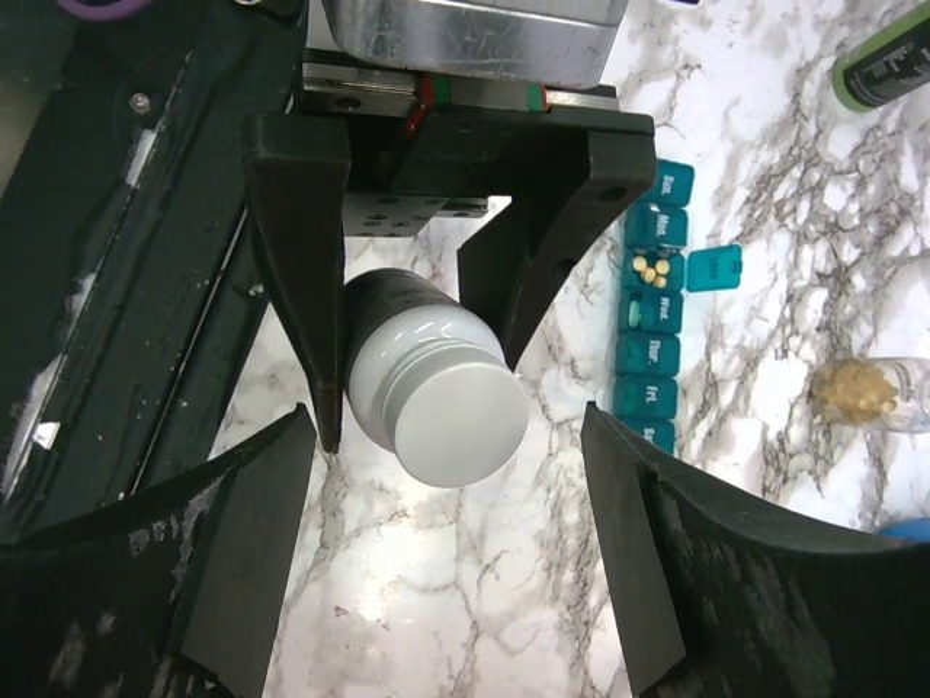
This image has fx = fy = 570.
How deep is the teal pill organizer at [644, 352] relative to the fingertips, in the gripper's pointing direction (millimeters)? 161 mm
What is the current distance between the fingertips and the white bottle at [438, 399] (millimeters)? 8 mm
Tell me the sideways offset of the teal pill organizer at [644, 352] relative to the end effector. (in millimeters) 123 mm to the right
